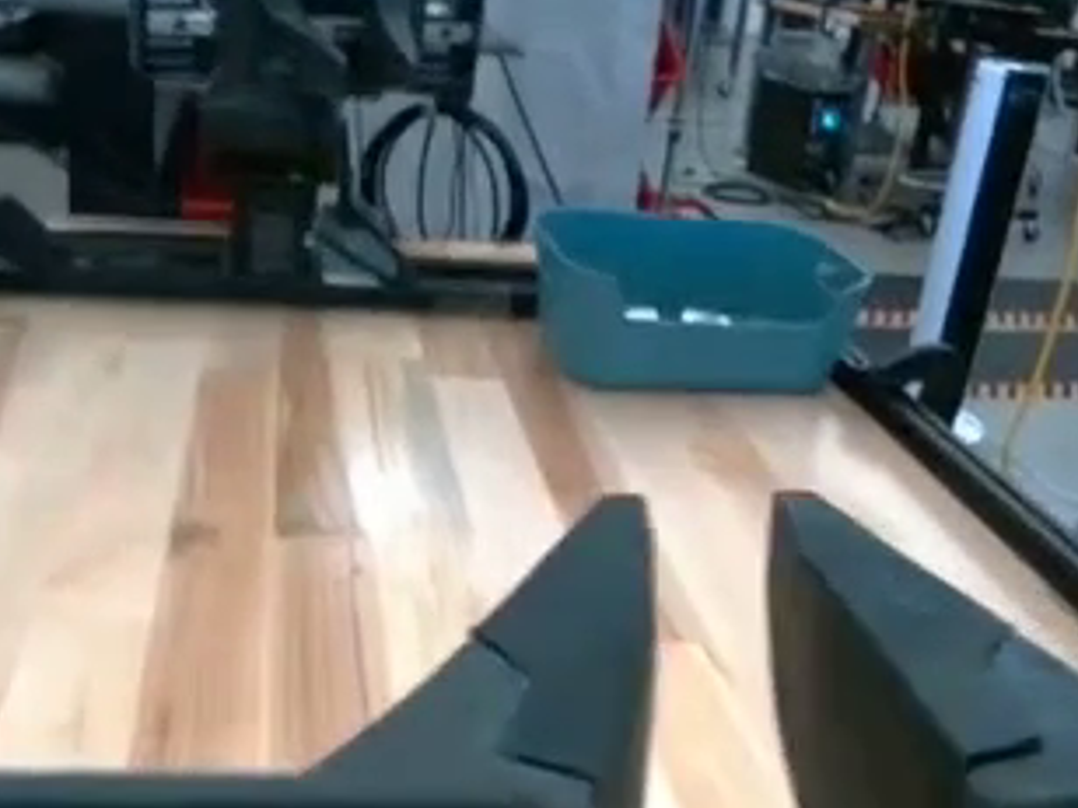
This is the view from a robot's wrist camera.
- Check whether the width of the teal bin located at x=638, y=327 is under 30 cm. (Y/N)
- Y
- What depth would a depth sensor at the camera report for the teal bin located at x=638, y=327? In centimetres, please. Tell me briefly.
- Roughly 67.5 cm from the viewpoint.
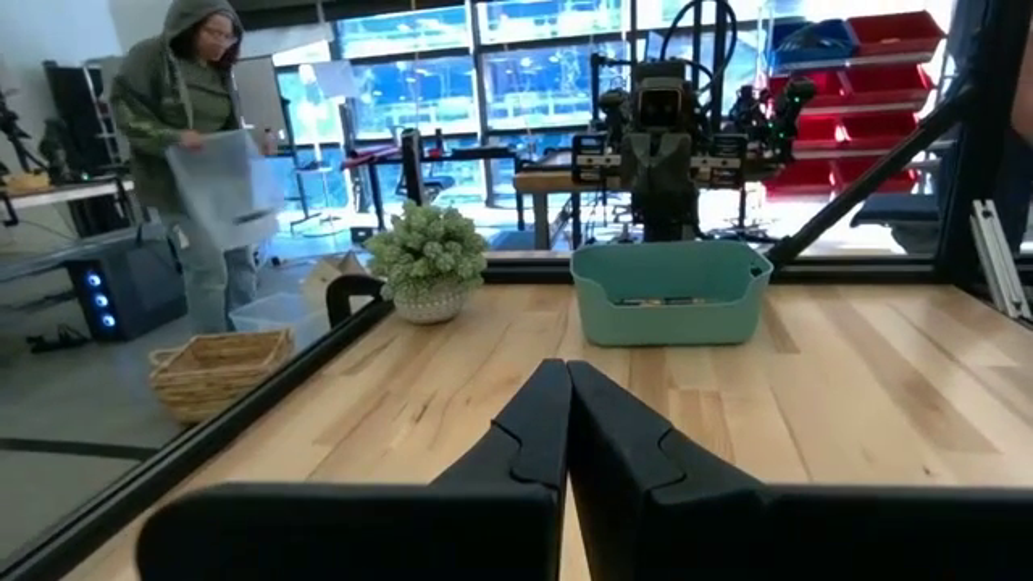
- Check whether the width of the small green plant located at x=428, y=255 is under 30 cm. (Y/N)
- Y
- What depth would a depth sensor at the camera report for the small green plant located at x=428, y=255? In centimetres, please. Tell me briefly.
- Roughly 58.2 cm from the viewpoint.
